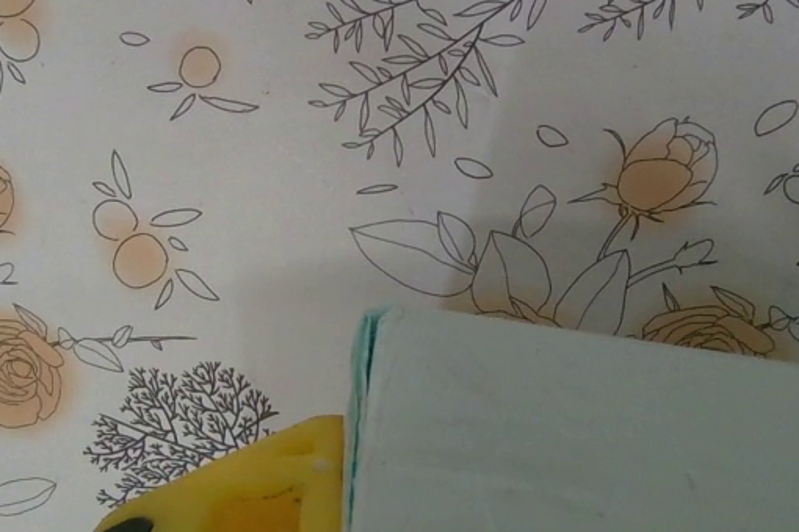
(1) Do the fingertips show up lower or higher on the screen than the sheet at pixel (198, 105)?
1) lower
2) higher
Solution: 1) lower
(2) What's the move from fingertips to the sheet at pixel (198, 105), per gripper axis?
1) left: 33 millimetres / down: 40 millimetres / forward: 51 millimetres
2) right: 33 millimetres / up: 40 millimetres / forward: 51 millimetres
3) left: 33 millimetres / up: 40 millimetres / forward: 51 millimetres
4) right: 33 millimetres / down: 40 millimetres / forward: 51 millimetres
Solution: 3) left: 33 millimetres / up: 40 millimetres / forward: 51 millimetres
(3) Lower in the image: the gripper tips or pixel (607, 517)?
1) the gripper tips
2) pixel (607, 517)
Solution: 2) pixel (607, 517)
